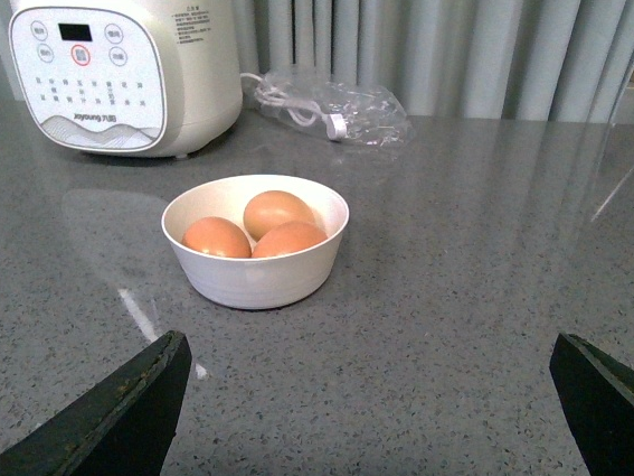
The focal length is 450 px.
**Question:** Say which is nearer to the lens: point column 253, row 241 or point column 446, row 466.
**Answer:** Point column 446, row 466.

**Question:** Work out how far point column 355, row 354 is from the camera's viewpoint. Report lengths in mm. Roughly is fine.
**Answer:** 243 millimetres.

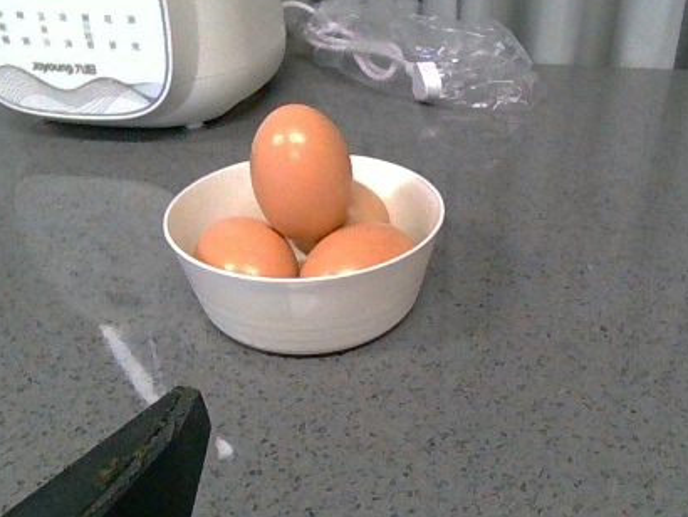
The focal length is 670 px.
**Question:** Say which is nearer to the lens: point column 34, row 267 or point column 272, row 292.
**Answer:** Point column 272, row 292.

**Question:** Work out how far point column 57, row 443 is from the camera's viewpoint. Report lengths in mm. Roughly is fine.
**Answer:** 243 millimetres.

